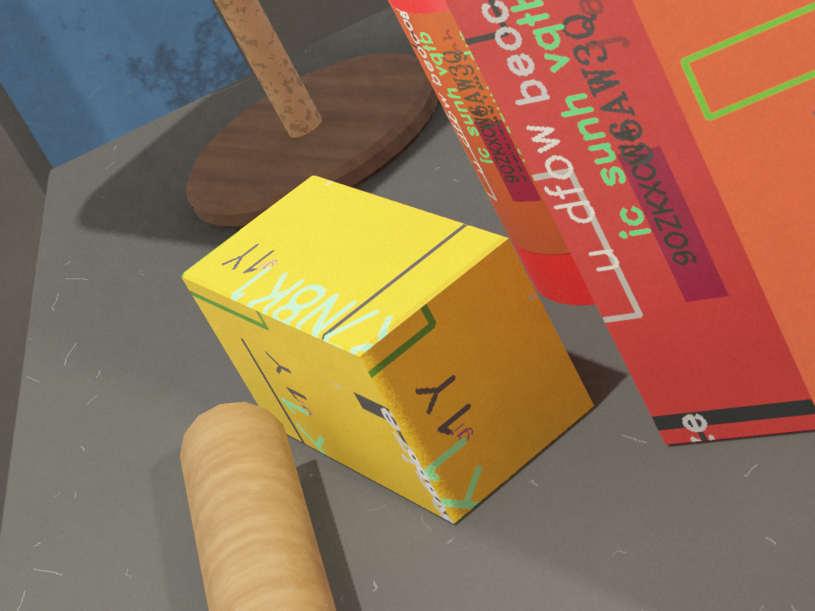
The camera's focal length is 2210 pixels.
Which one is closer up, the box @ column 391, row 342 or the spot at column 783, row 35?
The spot at column 783, row 35.

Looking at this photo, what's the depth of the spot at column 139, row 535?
About 51.5 cm.

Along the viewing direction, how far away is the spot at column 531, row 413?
About 46.5 cm.

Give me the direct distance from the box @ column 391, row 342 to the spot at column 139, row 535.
About 10.5 cm.

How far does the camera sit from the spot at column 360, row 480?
About 49.2 cm.

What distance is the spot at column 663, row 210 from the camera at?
About 41.1 cm.

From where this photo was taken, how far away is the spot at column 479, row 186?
About 58.6 cm.

